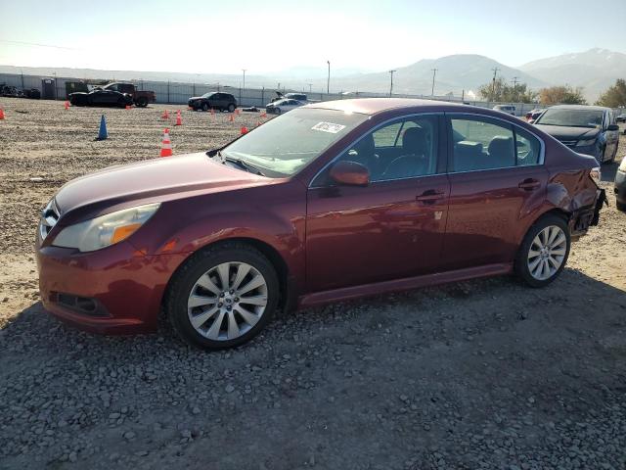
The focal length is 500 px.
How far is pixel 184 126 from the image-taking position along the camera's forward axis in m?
21.1

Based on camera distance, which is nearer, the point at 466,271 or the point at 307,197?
the point at 307,197

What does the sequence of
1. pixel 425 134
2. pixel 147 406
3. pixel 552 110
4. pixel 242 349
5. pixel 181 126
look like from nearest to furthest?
pixel 147 406, pixel 242 349, pixel 425 134, pixel 552 110, pixel 181 126

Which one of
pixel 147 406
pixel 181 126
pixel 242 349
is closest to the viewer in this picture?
pixel 147 406

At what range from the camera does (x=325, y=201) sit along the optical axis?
11.8ft

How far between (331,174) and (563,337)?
2.28 m

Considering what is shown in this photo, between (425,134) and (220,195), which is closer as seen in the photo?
(220,195)

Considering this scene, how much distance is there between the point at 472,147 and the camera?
4.38 m

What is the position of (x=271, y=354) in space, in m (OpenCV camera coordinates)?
(-0.29, 0.83, 3.47)

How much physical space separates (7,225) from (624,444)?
20.8 ft

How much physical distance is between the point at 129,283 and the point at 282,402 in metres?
1.19

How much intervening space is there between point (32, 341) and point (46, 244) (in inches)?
28.5

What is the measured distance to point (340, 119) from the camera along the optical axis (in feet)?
13.6

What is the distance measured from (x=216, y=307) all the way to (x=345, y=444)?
127 centimetres

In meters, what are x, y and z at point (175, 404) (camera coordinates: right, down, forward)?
(-0.80, 0.99, 2.89)

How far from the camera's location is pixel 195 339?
3348mm

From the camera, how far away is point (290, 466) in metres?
2.46

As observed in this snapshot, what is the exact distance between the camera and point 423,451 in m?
2.62

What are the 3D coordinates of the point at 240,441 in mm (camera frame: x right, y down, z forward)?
(-383, 1082, 2621)

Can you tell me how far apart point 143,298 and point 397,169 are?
7.05 feet

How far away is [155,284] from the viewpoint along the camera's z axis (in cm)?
315

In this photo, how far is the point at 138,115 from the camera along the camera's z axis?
2736 centimetres

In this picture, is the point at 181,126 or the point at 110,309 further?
the point at 181,126
